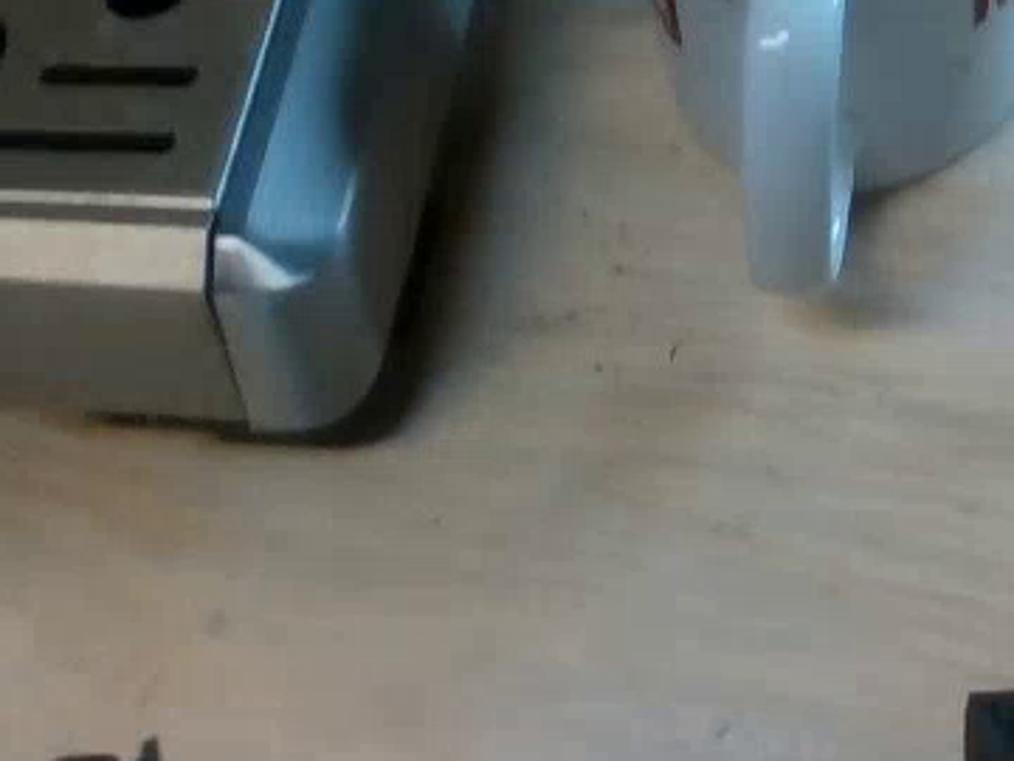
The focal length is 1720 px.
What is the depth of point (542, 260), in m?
0.371
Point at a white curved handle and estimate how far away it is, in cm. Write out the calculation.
Pixel: (798, 153)
Endpoints: (745, 97), (840, 97)
Size in pixels = 840 − 745 = 95 px
Actual size ≈ 1.6 cm
Distance = focal length × actual size / size in pixels = 1720 × 1.6 / 95 = 29.0 cm
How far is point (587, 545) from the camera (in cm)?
33.8
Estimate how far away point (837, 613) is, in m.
0.321
